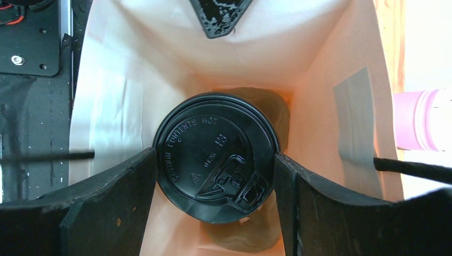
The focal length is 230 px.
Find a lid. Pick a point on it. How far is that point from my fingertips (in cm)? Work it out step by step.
Where the fingertips would meet: pixel (214, 154), depth ~ 14.9 cm
Lid: pixel (217, 144), depth ~ 14.2 cm
Ahead = object depth - fingertip depth = 14.2 - 14.9 = -0.7 cm
Right of the fingertips ~ 0.2 cm
Down from the fingertips ~ -0.7 cm
Total distance = sqrt(ahead**2 + right**2 + down**2) = sqrt((-0.7)**2 + 0.2**2 + (-0.7)**2) = 1.0 cm
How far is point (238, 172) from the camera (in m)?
0.142
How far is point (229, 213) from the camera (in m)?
0.145
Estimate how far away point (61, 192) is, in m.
0.079
